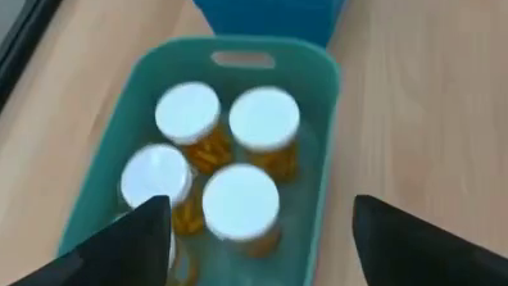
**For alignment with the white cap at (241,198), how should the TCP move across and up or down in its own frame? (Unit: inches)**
left 0.1 inches, then down 2.2 inches

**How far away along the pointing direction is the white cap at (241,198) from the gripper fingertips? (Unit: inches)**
around 4.6 inches

